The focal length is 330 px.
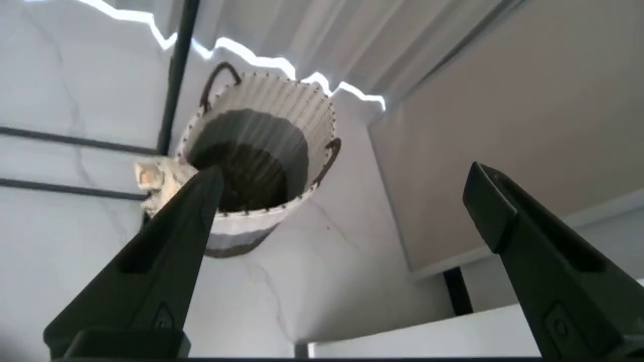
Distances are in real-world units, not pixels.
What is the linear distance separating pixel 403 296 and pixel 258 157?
2.652 ft

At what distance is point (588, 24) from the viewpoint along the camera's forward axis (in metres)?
1.017

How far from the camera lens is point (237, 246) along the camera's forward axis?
934 millimetres

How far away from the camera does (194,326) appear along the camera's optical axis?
912mm

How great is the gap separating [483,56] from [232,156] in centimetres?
104.5

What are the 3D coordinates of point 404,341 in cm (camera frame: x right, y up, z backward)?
(17.7, -32.7, -66.5)

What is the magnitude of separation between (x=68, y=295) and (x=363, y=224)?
3.321 ft

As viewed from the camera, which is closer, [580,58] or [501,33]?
[580,58]

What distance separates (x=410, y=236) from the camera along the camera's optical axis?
4.657 feet

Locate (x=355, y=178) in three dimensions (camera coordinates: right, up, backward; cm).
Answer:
(17.3, 2.0, -149.1)

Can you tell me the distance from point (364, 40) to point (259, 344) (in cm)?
131.3

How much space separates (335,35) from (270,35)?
0.956 ft

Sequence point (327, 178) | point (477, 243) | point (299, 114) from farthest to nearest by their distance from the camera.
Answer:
point (327, 178) > point (477, 243) > point (299, 114)

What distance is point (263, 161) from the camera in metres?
1.129

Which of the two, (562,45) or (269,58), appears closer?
(562,45)

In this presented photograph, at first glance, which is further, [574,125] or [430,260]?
[430,260]

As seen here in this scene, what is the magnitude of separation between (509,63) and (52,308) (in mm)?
1595

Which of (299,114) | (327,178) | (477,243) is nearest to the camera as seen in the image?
(299,114)

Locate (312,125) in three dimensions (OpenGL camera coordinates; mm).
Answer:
(-17, 176, -993)

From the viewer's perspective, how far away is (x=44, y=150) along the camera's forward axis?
0.911 m

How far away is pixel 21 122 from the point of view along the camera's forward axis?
0.918m

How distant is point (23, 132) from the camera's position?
0.894 m

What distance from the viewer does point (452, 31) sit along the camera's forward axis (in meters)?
1.496
